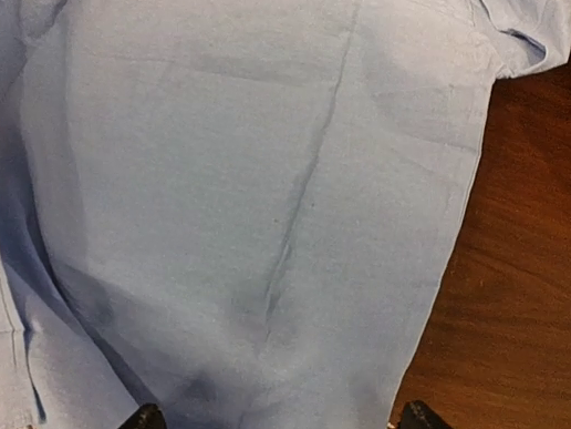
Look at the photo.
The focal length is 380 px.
[request] How much distance lies between point column 43, row 367 and point column 83, row 428, point to point? Measure in centimetres.
[reply] roughly 3.6 centimetres
[request] How far into the scene is point column 473, row 61, counting from the camera? Measure in centimetres.
[reply] roughly 20.7 centimetres
[request] What's the as-the-crow-flies distance from point column 262, row 89 to point column 428, row 123? Measure in centimetres.
[reply] roughly 10.4 centimetres
